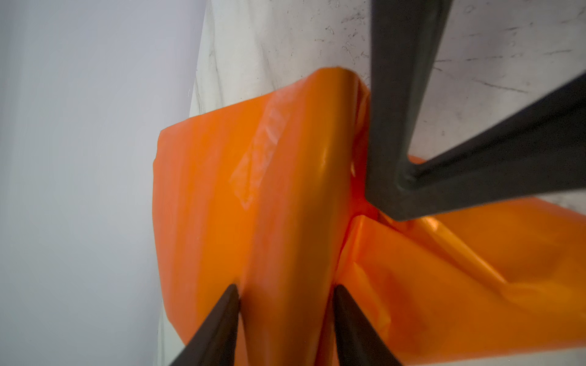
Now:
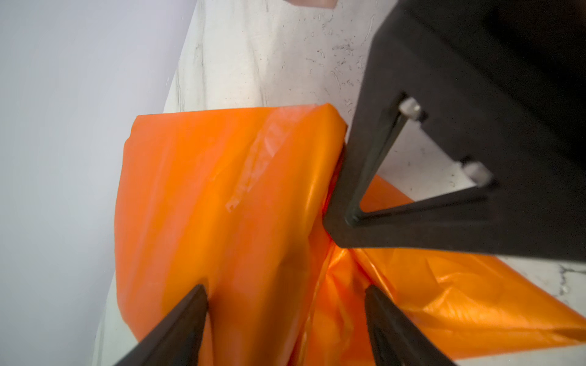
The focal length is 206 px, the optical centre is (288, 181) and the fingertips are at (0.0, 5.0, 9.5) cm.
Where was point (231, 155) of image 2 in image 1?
[240, 150]
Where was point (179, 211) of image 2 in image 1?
[199, 214]
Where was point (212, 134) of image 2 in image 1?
[221, 132]
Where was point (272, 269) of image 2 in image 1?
[288, 264]
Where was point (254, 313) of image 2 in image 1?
[278, 311]
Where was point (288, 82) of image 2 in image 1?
[299, 68]
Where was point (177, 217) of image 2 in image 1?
[197, 220]
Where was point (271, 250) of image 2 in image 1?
[285, 244]
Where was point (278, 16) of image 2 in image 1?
[281, 2]
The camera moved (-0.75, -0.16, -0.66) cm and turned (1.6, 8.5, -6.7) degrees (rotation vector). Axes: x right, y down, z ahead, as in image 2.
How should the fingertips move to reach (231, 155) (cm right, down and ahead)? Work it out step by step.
In image 1: (240, 150)
Lens distortion: small
Corrected for the turn = (240, 150) rotated by (-1.6, -8.5, 6.7) degrees = (211, 147)
Shift in x = 211 - 231 = -20 px
Pixels from centre = 211 - 288 = -77 px
Depth = (focal length · move right - pixels from centre · move ahead) / shift = (206 · (-0.75) - (-77) · (-0.66)) / (-20) = (-154.5 - 50.82) / (-20) = -205.32 / (-20) = 10.3 cm
Right of the camera = (x - centre x) · depth / focal length = (231 - 288) · 10.3 / 206 = -2.9 cm
Down from the camera = (y - centre y) · depth / focal length = (155 - 181) · 10.3 / 206 = -1.3 cm
From the fingertips = (right, down, depth) - fingertips = (-2.9, -1.3, 10.3) - (0.0, 5.0, 9.5) = (-2.9, -6.3, 0.8) cm
Would closing now pinch that exact spot? no
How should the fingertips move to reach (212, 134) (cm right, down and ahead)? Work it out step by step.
In image 1: (221, 132)
Lens distortion: small
Corrected for the turn = (221, 132) rotated by (-1.6, -8.5, 6.7) degrees = (192, 126)
Shift in x = 192 - 212 = -20 px
Pixels from centre = 192 - 288 = -96 px
Depth = (focal length · move right - pixels from centre · move ahead) / shift = (206 · (-0.75) - (-96) · (-0.66)) / (-20) = (-154.5 - 63.36) / (-20) = -217.86 / (-20) = 10.9 cm
Right of the camera ≈ -4.0 cm
Down from the camera ≈ -2.3 cm
From the fingertips = (right, down, depth) - fingertips = (-4.0, -2.3, 10.9) - (0.0, 5.0, 9.5) = (-4.0, -7.3, 1.4) cm
Would closing now pinch that exact spot? no
